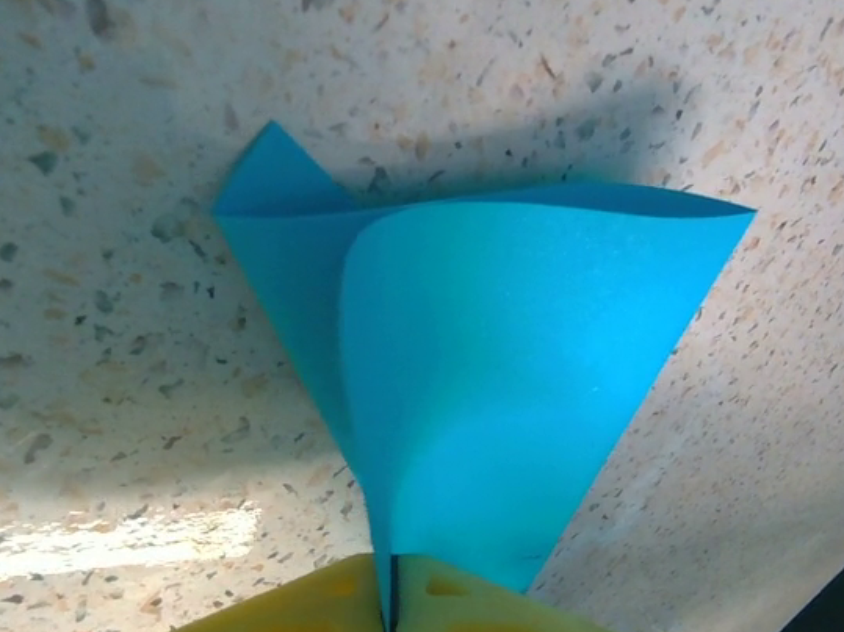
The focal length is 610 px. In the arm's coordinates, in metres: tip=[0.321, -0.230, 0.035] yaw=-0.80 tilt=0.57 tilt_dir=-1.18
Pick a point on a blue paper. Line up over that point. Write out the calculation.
Blue paper: pixel (478, 341)
Spot straight below the gripper: (320, 478)
Error right in the picture ≈ 0.026 m
Error up in the picture ≈ 0.027 m
Picture right, in the arm's axes = (cos(yaw), sin(yaw)) = (cos(-0.80), sin(-0.80)) = (0.697, -0.717)
Picture up, in the arm's axes = (-sin(yaw), cos(yaw)) = (0.717, 0.697)
Move = error right × picture right + error up × picture up = 0.026 × (0.697, -0.717) + 0.027 × (0.717, 0.697) = (0.037, 0.000) m
New position = tip + move = (0.321, -0.230) + (0.037, 0.000) = (0.358, -0.230) m
Distance to move = √(0.037² + 0.000²) = 0.037 m
Lined up to begin with (within 0.02 m)? 0.037 ≥ 0.02, so no
